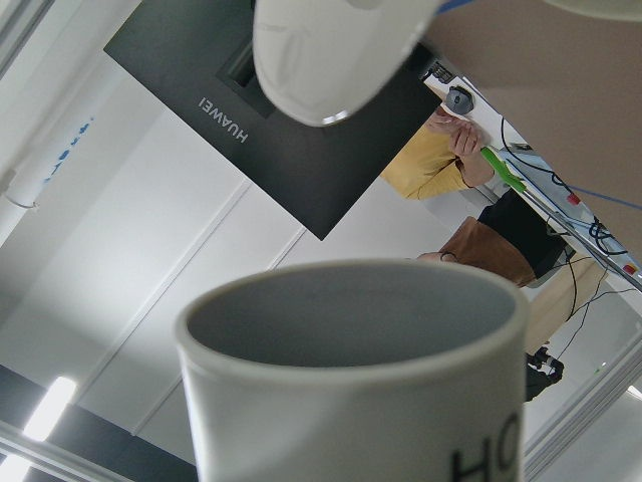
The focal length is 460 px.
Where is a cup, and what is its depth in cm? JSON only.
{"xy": [348, 371], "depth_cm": 7.9}
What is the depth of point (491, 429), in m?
0.089
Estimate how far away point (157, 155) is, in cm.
251.0
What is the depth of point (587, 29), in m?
0.414
